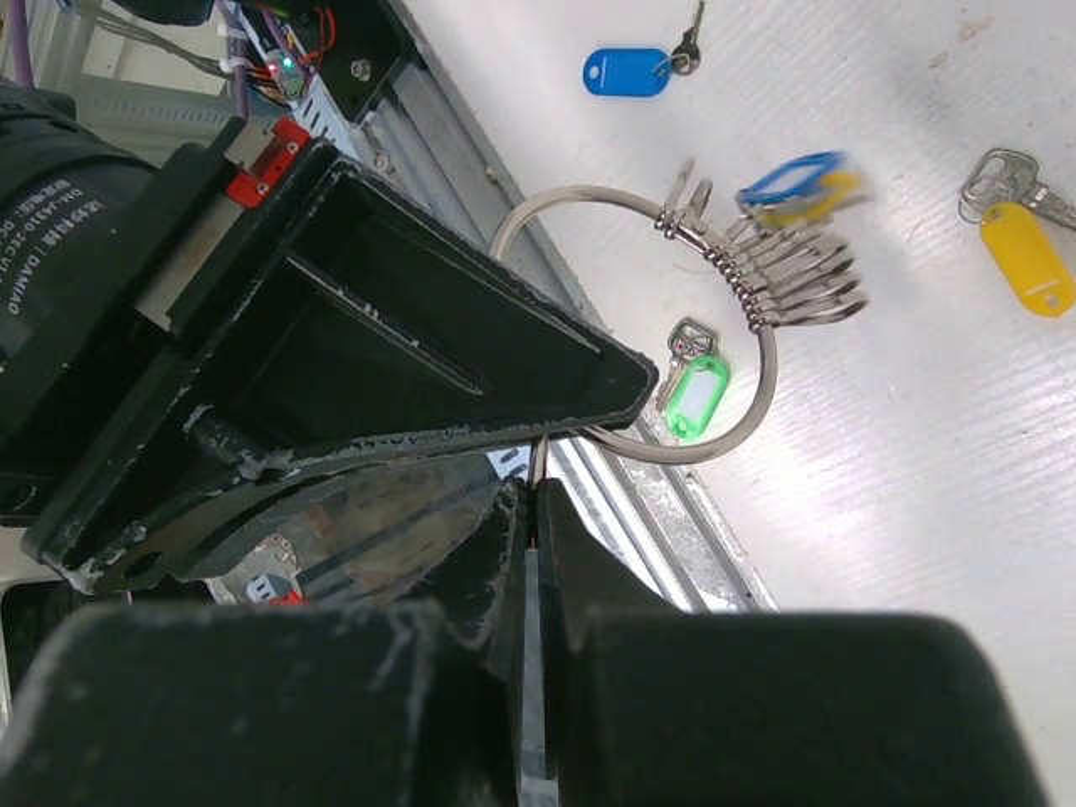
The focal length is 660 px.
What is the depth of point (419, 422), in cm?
13.7
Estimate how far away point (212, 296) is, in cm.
12.6
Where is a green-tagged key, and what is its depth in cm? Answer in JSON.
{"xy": [700, 390], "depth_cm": 34.4}
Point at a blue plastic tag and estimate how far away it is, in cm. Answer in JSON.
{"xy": [614, 71], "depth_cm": 32.8}
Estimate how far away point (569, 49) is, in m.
0.343
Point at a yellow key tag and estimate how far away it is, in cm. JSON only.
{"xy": [1029, 261], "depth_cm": 24.9}
